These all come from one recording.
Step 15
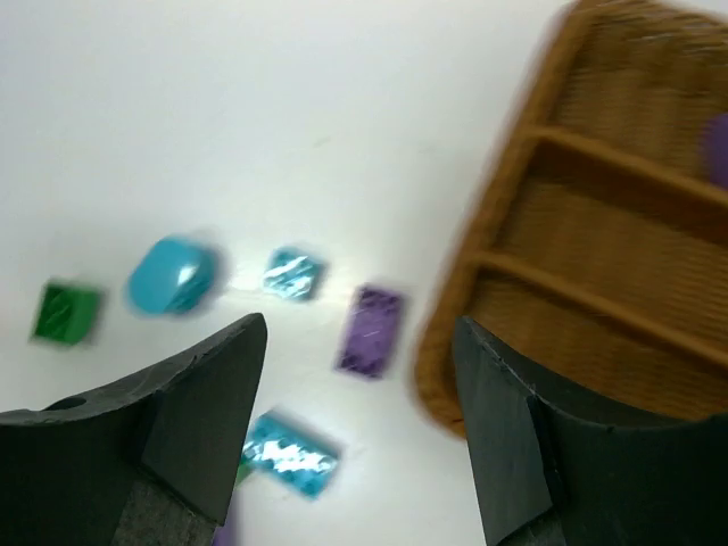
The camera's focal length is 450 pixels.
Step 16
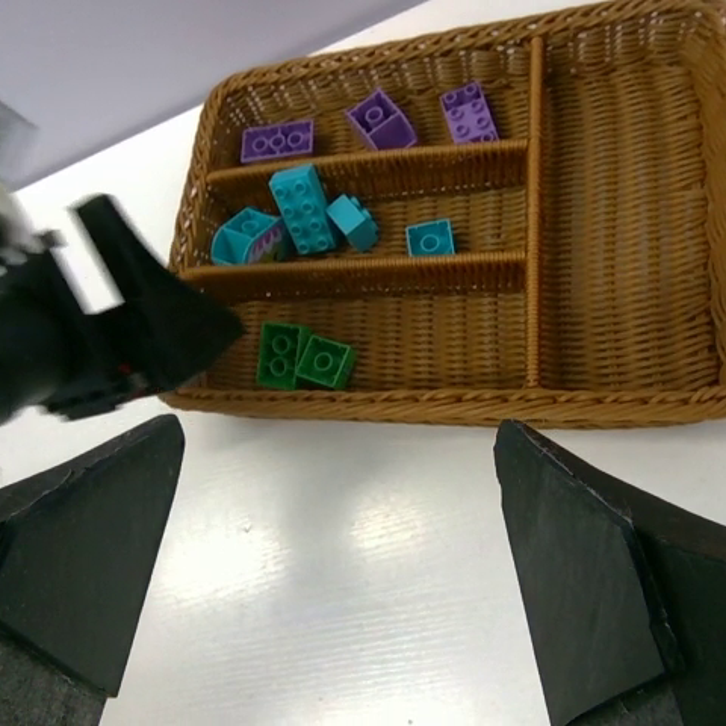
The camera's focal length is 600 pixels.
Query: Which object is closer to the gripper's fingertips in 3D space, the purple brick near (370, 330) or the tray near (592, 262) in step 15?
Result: The purple brick.
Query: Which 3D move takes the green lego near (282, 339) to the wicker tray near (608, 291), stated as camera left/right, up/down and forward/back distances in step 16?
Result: Right: 22.4 centimeters, up: 3.1 centimeters and back: 3.8 centimeters.
